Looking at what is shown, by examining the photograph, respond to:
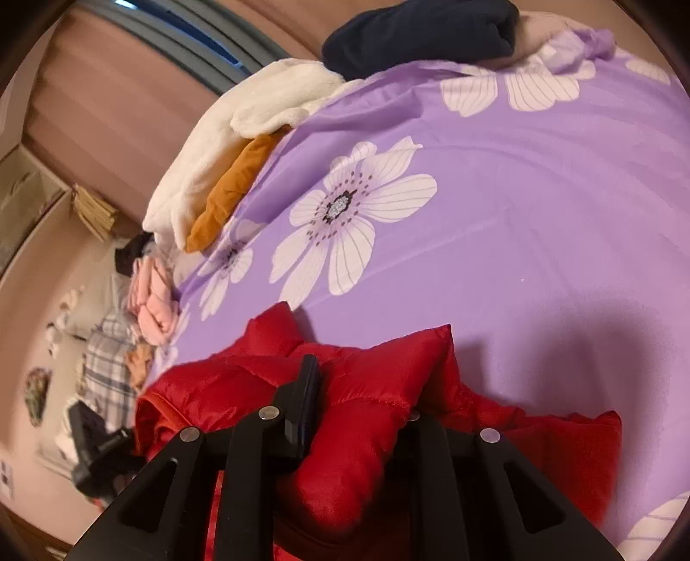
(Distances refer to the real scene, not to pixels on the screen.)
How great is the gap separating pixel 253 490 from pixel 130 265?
1542 millimetres

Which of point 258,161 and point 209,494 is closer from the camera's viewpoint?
point 209,494

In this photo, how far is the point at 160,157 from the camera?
96.7 cm

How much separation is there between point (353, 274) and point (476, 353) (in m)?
0.12

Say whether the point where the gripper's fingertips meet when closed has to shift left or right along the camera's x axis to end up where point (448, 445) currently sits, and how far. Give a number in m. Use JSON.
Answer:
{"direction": "right", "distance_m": 0.028}

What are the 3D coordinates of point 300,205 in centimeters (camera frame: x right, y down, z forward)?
(-6.6, -13.3, 37.5)

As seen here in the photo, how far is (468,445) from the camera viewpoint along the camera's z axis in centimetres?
6.6

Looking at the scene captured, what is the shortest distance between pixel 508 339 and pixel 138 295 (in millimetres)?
844

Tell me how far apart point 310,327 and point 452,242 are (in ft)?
0.42

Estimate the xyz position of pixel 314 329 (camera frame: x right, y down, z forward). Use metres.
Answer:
(-0.025, 0.027, 0.211)

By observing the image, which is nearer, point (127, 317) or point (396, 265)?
point (396, 265)

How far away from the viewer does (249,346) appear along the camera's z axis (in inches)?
7.93

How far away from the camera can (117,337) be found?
0.81 meters

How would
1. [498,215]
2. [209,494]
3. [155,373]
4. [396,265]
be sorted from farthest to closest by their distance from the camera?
[155,373] → [396,265] → [498,215] → [209,494]

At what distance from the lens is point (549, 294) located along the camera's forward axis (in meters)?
0.10

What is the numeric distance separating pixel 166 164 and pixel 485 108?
1414 mm

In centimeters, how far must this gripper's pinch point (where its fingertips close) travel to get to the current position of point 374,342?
3.7

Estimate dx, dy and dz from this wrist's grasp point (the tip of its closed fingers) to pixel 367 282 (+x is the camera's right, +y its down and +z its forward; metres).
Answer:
(0.015, -0.046, 0.064)

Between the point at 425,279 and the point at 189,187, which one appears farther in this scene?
the point at 189,187

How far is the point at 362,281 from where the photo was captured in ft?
0.65

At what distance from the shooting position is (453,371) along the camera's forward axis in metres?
0.10

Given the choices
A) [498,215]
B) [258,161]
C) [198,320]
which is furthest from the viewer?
[198,320]

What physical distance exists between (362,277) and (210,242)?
1.322 feet

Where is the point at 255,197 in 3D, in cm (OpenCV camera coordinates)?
(-14.3, -15.7, 39.3)

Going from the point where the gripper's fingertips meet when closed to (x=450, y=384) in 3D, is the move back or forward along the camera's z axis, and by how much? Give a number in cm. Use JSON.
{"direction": "back", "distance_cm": 3.0}

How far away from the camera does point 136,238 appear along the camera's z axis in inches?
44.74

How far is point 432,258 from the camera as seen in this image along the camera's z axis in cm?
16.1
